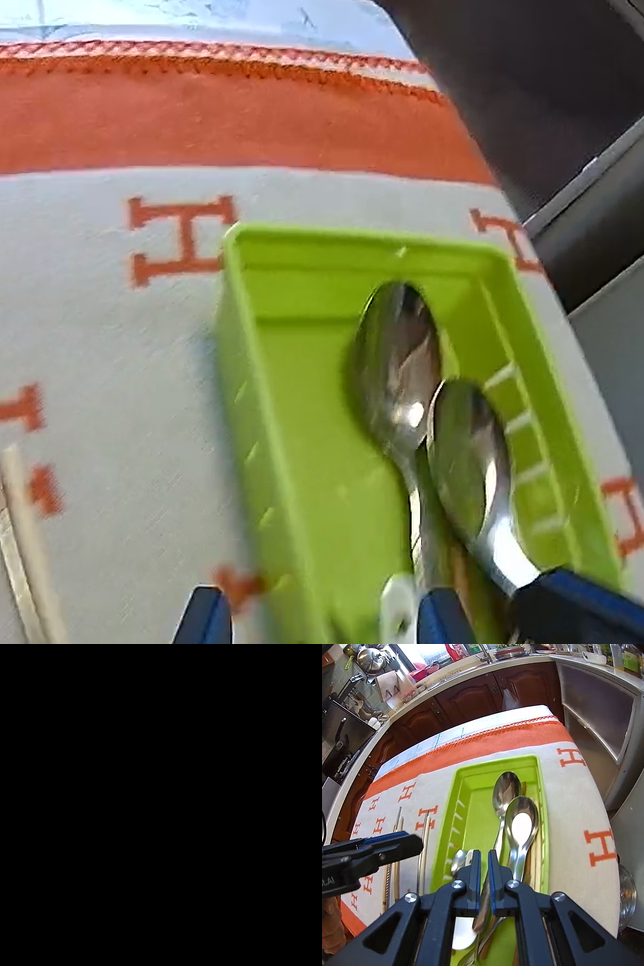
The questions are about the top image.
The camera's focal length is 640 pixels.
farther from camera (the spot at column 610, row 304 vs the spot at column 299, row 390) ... the spot at column 610, row 304
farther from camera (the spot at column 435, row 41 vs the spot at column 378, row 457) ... the spot at column 435, row 41
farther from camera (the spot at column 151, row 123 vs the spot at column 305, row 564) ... the spot at column 151, row 123
